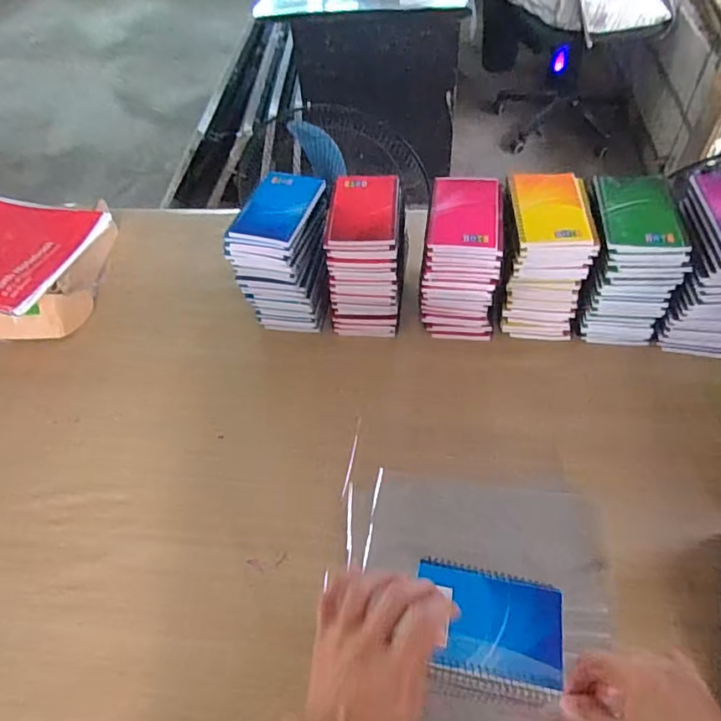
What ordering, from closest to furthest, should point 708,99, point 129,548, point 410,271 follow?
point 129,548, point 410,271, point 708,99

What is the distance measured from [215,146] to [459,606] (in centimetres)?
241.9

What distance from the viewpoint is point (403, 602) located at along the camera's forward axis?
368 mm

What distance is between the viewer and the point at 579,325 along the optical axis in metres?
0.739

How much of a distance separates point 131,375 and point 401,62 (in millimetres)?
1811

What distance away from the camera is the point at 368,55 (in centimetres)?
205.3

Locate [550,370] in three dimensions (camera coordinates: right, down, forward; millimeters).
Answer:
(253, 13, 723)

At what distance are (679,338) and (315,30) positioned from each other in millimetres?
1836

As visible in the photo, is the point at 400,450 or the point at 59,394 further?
the point at 59,394

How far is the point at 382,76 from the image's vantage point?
2.098 m

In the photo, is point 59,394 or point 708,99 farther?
point 708,99

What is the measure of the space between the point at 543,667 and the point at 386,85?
213.7cm

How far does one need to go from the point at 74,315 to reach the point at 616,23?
8.430 feet

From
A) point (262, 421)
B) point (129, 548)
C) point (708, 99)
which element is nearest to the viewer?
point (129, 548)

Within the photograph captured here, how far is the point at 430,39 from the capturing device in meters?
2.017

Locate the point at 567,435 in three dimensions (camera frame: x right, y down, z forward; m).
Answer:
(0.252, 0.091, 0.659)

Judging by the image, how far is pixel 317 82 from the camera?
211.5cm

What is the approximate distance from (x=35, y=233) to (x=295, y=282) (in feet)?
1.675

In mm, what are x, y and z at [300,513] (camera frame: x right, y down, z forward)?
(-69, 177, 626)

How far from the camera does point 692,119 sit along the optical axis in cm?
223.1

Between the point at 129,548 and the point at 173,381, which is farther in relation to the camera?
the point at 173,381

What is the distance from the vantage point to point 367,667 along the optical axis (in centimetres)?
35.4

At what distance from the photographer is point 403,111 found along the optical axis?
218.5cm
